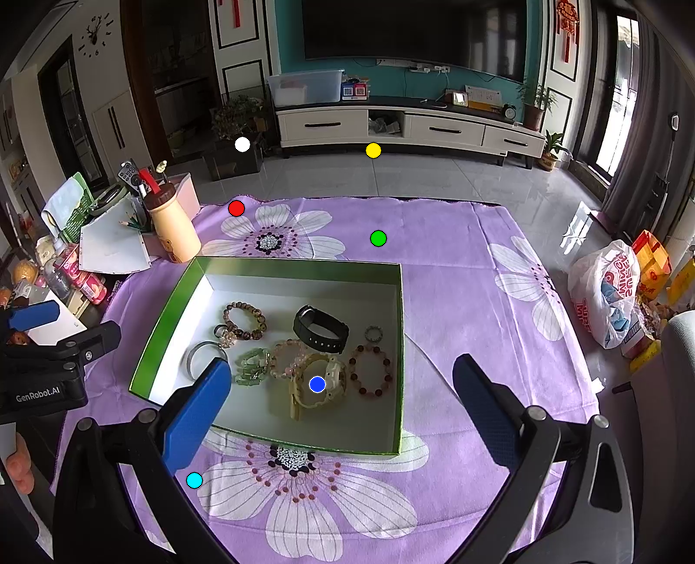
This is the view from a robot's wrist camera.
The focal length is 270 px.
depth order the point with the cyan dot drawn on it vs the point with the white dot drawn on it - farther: point with the white dot drawn on it
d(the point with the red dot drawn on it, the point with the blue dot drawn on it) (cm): 41.7
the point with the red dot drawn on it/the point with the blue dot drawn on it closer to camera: point with the blue dot drawn on it
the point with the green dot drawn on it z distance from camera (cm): 44.6
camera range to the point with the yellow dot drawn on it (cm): 173.6
